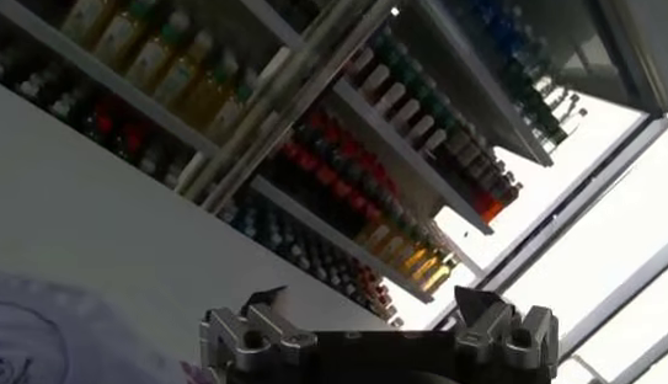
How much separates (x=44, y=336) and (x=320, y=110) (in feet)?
3.773

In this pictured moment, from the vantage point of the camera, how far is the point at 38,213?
0.352 metres

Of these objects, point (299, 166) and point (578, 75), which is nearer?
point (299, 166)

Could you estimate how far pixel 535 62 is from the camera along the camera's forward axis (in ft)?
4.475

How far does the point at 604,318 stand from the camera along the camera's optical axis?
315.0 centimetres

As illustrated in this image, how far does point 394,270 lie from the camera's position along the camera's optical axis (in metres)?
1.442

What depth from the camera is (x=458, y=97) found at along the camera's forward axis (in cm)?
159.4

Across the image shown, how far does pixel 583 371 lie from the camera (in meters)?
3.281

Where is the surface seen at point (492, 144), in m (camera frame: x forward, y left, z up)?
(1.776, -0.706, 0.210)

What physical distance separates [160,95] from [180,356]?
819 millimetres

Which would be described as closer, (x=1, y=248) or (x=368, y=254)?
(x=1, y=248)

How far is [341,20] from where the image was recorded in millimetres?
1074

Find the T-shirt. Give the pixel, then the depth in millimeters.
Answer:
[28, 352], 258 millimeters

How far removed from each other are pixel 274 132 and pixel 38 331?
2.547 ft

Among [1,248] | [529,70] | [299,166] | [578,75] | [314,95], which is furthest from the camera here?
[578,75]

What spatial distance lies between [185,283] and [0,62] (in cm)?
88.2

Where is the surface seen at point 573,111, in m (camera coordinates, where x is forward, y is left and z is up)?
(1.480, -0.899, 0.301)

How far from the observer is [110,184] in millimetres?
459
